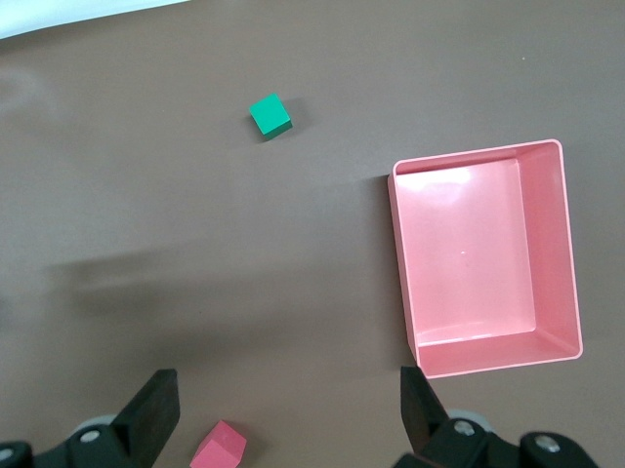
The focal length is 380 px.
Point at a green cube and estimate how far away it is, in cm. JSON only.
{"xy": [271, 119], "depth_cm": 58.2}
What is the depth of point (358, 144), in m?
0.628
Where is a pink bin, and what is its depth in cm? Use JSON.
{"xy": [480, 216], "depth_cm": 63.2}
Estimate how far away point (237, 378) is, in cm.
65.8
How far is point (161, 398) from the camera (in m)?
0.133
